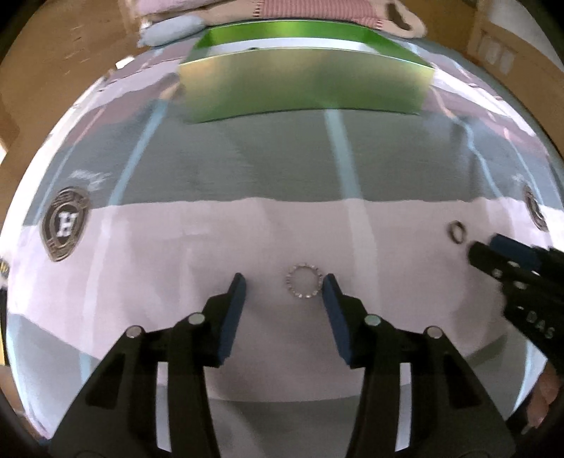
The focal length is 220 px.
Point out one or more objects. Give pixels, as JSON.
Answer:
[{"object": "beaded silver bracelet", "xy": [304, 282]}]

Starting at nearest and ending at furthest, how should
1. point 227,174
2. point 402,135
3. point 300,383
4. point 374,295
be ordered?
point 300,383 < point 374,295 < point 227,174 < point 402,135

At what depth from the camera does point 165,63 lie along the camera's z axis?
33.2 centimetres

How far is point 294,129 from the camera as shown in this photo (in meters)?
0.189

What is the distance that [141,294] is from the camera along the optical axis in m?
0.117

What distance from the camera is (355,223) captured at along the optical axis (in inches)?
5.59

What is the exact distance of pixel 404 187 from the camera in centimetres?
15.7

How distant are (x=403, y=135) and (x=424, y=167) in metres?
0.045

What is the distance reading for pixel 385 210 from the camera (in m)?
0.147

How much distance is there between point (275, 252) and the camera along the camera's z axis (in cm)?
13.3

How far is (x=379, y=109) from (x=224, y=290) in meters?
0.242

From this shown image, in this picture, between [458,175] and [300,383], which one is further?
[458,175]

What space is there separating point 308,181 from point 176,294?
0.396 feet

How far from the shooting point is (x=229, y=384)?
0.309 feet

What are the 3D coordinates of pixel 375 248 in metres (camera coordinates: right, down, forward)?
(0.061, 0.016, 0.133)

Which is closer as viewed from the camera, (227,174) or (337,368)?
(337,368)

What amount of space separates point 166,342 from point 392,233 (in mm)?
148

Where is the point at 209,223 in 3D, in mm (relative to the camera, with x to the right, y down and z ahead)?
(-50, 0, 143)
